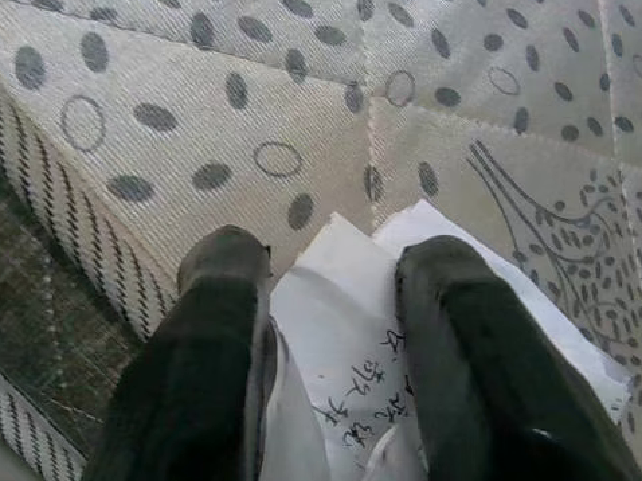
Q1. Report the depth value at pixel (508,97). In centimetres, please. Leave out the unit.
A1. 16.2

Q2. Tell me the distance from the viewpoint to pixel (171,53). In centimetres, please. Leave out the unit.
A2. 11.3

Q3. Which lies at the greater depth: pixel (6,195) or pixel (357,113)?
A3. pixel (357,113)

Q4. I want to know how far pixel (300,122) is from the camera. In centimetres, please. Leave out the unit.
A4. 12.3

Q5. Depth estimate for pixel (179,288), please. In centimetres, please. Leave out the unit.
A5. 10.0

